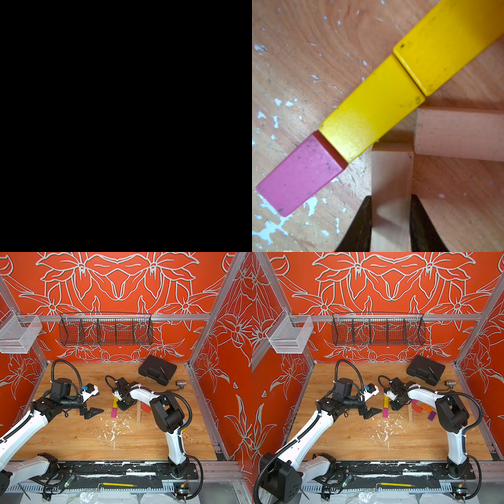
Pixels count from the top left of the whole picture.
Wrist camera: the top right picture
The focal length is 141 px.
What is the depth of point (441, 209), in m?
0.10
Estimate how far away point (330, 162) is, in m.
0.09
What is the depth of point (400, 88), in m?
0.07
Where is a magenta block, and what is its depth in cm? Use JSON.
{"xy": [298, 176], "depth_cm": 8.9}
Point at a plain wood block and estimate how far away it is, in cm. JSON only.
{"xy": [392, 172], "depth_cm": 8.4}
